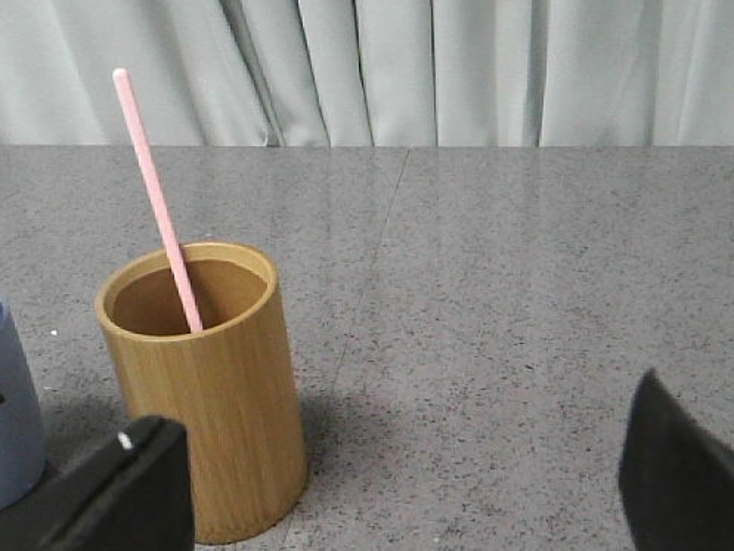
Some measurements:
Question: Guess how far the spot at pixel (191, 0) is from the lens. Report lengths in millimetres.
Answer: 748

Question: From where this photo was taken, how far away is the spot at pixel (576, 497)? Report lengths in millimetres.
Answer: 380

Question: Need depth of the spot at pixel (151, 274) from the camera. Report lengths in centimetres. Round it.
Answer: 36

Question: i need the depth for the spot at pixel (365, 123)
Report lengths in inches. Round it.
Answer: 31

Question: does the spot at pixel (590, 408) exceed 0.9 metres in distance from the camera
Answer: no

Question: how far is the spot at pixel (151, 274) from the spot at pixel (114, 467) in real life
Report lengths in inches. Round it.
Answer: 11

